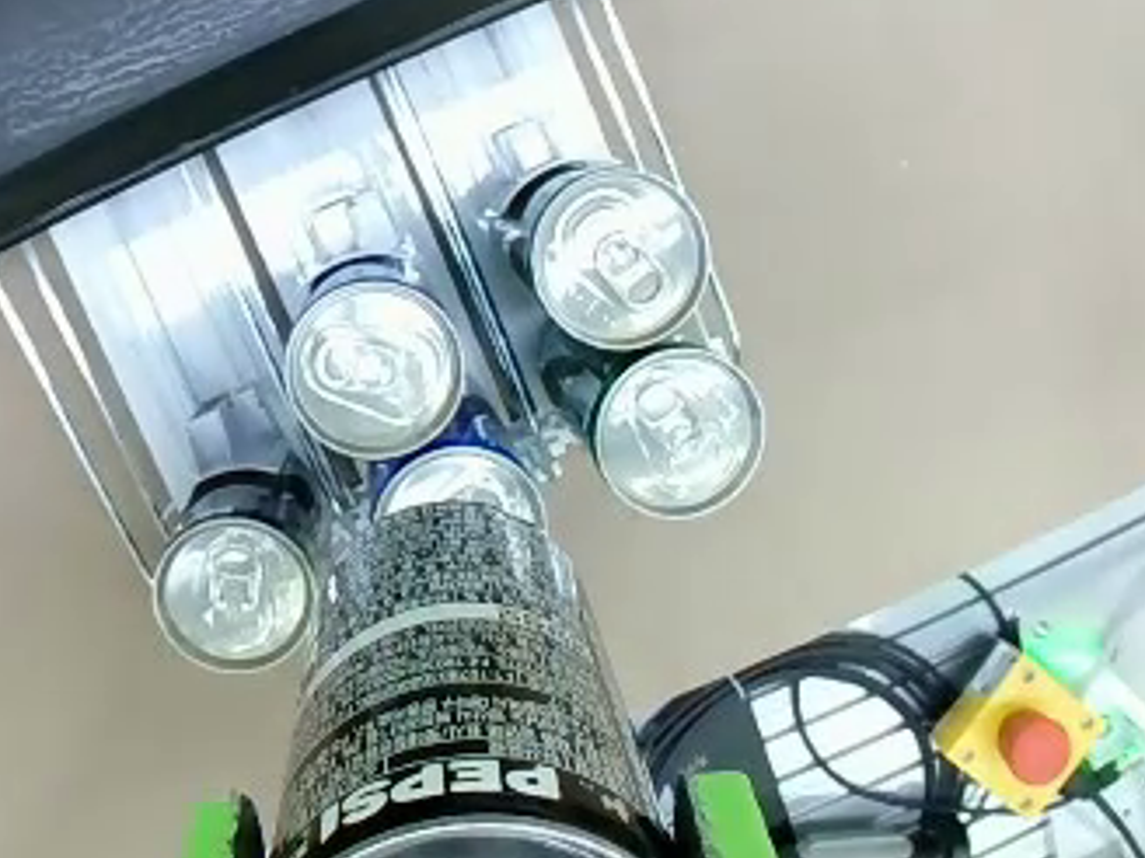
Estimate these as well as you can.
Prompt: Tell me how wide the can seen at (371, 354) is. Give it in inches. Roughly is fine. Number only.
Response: 2

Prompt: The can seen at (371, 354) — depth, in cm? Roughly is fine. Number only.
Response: 36

